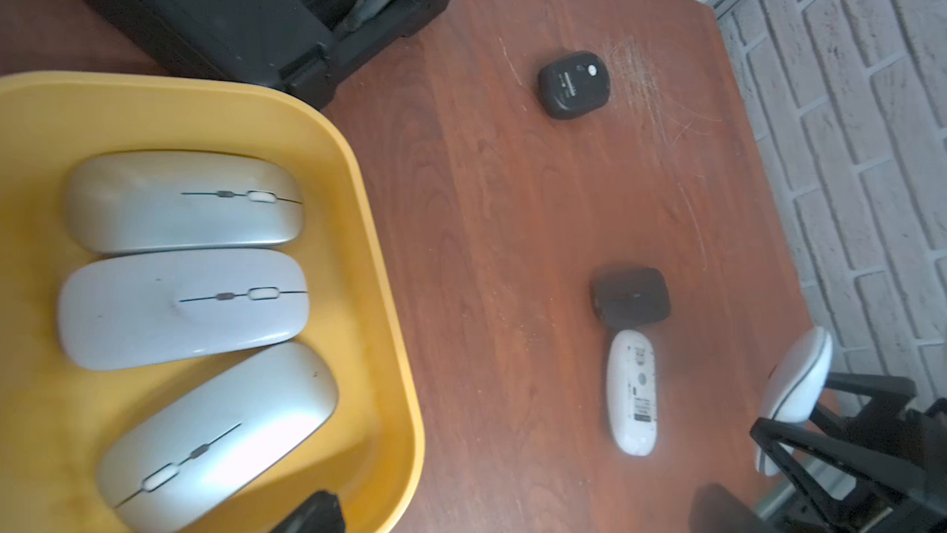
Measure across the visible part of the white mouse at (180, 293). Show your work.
Physical span ≈ 5.6 cm
Endpoints: (174, 251), (189, 357)
Apparent span = √((189 − 174)² + (357 − 251)²) = 107 px
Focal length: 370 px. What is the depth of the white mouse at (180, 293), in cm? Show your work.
Depth = focal length × physical span ÷ apparent span = 370 × 5.6 ÷ 107 = 19.4 cm
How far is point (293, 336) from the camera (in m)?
0.248
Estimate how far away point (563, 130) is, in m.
0.424
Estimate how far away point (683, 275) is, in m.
0.476
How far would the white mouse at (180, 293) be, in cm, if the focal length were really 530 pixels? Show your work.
Depth = focal length × physical span ÷ apparent span = 530 × 5.6 ÷ 107 = 27.7 cm
